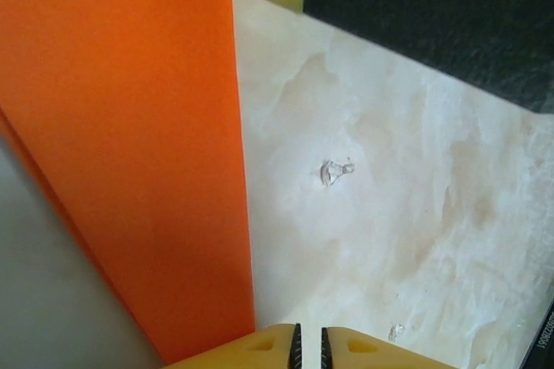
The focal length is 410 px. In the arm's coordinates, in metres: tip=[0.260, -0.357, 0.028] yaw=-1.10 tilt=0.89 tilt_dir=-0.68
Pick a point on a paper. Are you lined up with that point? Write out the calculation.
Paper: pixel (140, 153)
Spot straight below the gripper: (274, 328)
Error right in the image ≈ -0.032 m
Error up in the image ≈ 0.045 m
Image right, in the arm's axes = (cos(yaw), sin(yaw)) = (cos(-1.10), sin(-1.10)) = (0.454, -0.891)
Image up, in the arm's axes = (-sin(yaw), cos(yaw)) = (0.891, 0.454)
Move = error right · image right + error up · image up = -0.032 · (0.454, -0.891) + 0.045 · (0.891, 0.454) = (0.026, 0.049) m
Goal = tip + move = (0.260, -0.357) + (0.026, 0.049) = (0.286, -0.308) m
Distance to move = √(0.026² + 0.049²) = 0.055 m
Lined up (within 0.02 m)? 0.055 ≥ 0.02, so no
